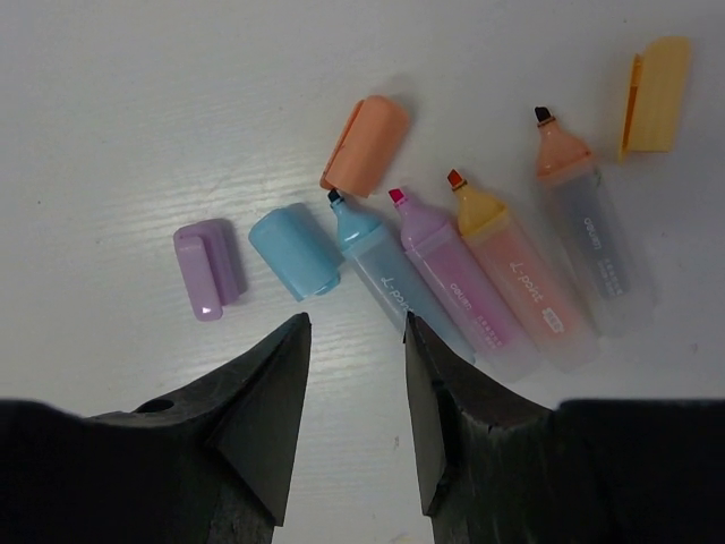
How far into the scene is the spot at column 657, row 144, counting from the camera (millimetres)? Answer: 163 mm.
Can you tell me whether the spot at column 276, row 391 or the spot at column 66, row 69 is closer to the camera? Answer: The spot at column 276, row 391.
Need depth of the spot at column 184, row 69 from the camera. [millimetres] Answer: 198 mm.
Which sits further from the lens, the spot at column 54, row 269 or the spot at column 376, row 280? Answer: The spot at column 54, row 269.
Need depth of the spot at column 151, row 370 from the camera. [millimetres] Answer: 243 mm.
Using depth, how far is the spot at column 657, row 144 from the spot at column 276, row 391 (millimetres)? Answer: 159 mm.
